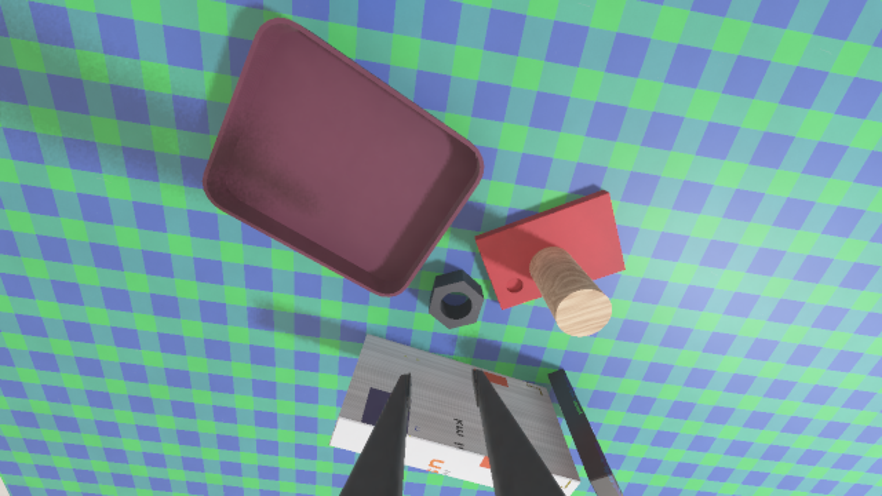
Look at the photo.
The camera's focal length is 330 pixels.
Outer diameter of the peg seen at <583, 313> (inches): 1.3
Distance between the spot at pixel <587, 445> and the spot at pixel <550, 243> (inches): 5.7
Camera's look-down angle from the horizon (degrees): 68
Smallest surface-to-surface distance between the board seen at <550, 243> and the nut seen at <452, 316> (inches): 0.3
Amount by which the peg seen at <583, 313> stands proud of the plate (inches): 2.6
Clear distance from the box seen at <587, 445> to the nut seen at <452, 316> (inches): 3.8
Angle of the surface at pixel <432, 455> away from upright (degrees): 90
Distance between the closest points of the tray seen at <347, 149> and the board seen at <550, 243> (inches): 1.0
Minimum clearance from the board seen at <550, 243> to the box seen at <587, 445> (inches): 3.3
